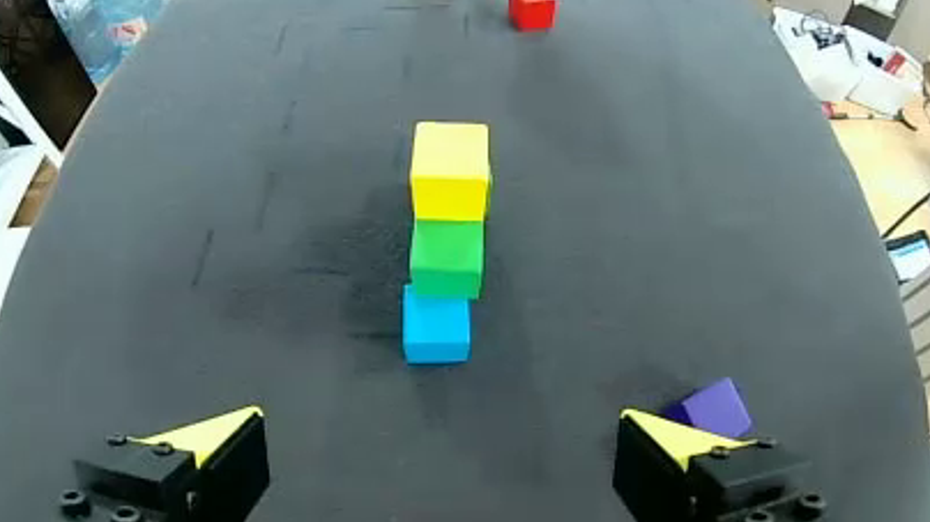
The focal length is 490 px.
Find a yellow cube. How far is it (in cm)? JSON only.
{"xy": [450, 150], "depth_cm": 19.6}
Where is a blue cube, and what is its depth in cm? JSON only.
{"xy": [433, 323], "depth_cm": 21.9}
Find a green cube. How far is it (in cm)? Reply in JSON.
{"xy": [445, 247], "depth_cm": 20.5}
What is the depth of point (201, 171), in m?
0.311
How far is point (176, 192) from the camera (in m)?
0.303
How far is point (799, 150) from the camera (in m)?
0.313
